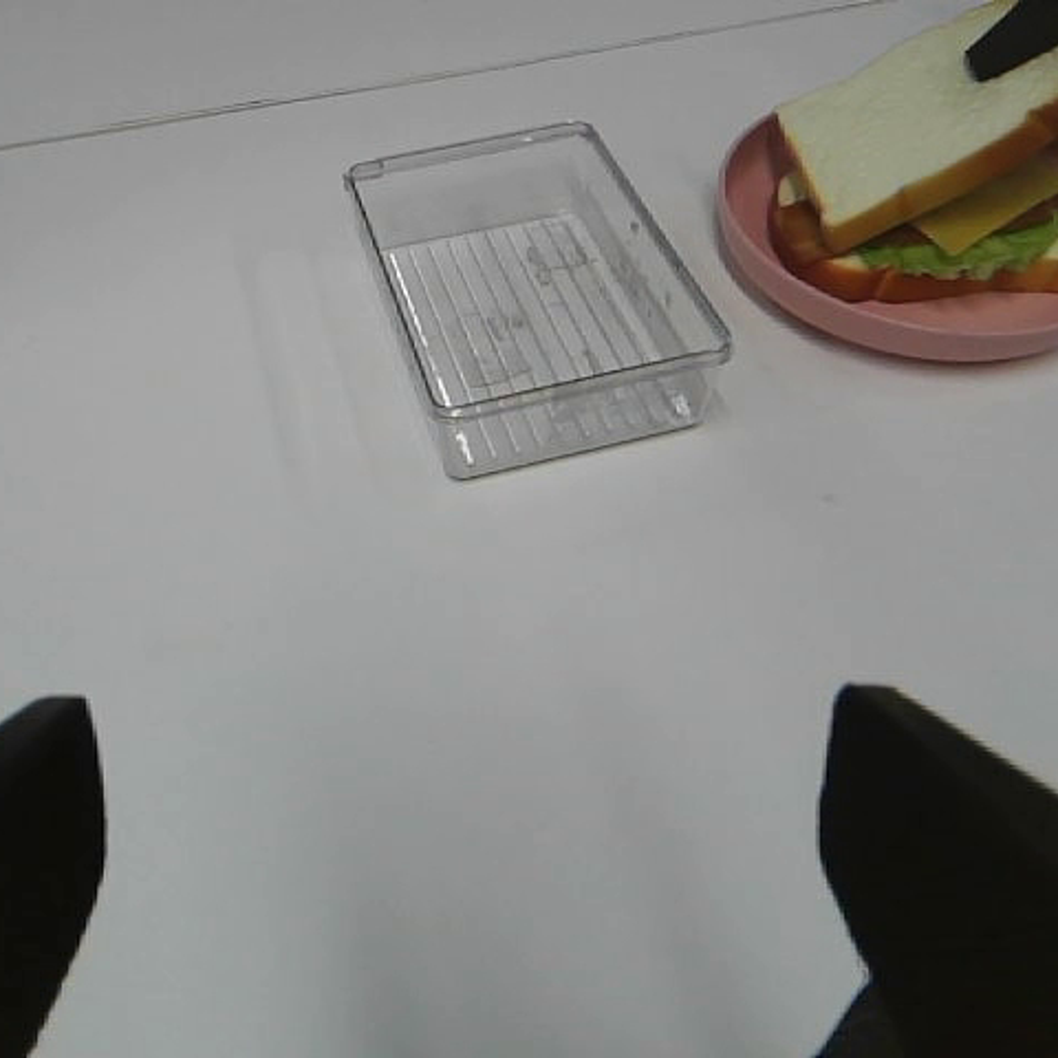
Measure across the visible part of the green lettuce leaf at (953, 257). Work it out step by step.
True size ≈ 8.2 cm
Opposite edges: (892, 268), (1057, 239)
Size in the image = √((1057 - 892)² + (268 - 239)²) = 168 px
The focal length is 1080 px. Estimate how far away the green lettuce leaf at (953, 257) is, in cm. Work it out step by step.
Distance = focal length × true size / size in the image = 1080 × 8.2 / 168 = 52.7 cm
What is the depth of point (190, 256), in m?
0.59
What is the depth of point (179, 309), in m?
0.56
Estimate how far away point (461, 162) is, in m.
0.57
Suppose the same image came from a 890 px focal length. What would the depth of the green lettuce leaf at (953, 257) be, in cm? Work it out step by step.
Distance = focal length × true size / size in the image = 890 × 8.2 / 168 = 43.4 cm
